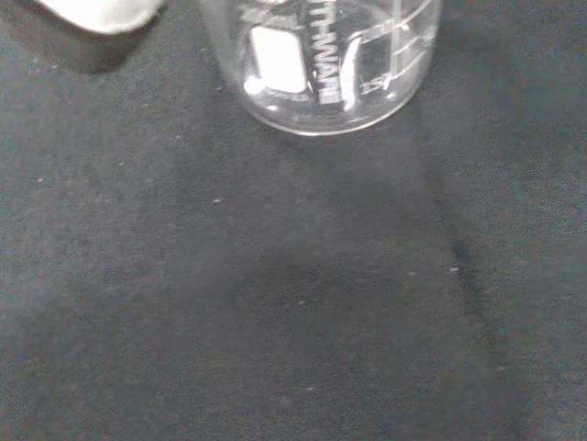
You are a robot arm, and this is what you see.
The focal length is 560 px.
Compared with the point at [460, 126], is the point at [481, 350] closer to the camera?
Yep
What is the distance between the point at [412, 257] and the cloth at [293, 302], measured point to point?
Approx. 3 centimetres
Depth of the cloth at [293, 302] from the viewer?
Approx. 14 centimetres
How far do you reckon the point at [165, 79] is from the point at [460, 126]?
Approx. 9 centimetres
